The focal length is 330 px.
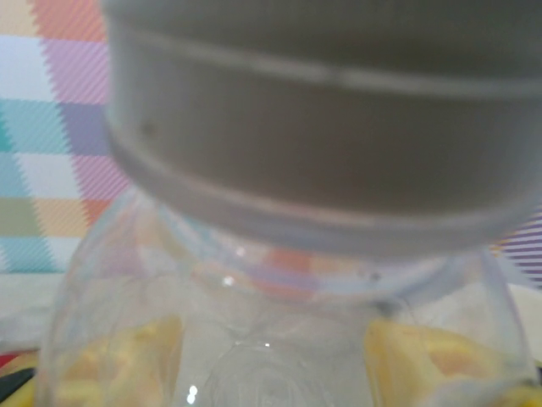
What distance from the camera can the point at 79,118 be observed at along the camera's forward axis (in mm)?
515

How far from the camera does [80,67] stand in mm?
475

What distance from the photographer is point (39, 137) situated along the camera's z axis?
526mm

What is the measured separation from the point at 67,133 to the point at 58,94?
0.062 m

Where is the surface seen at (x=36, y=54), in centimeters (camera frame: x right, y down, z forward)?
(-32.3, -21.0, 46.2)

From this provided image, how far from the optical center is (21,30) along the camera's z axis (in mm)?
445

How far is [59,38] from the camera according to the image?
453mm

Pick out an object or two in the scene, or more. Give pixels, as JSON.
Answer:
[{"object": "clear bottle", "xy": [279, 331]}]

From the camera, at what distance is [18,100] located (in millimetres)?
493

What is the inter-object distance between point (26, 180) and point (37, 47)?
22.6 cm

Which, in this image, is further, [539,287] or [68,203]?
[68,203]

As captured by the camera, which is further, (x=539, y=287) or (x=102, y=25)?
(x=102, y=25)

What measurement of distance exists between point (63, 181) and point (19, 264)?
0.236m

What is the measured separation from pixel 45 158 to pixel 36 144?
2.5 cm

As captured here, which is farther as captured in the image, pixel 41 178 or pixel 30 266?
pixel 30 266

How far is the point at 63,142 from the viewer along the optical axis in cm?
53.5

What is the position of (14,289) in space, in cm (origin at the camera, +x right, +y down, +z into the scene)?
(-47.3, 15.9, 61.8)

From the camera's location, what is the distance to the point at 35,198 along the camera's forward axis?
0.586 metres
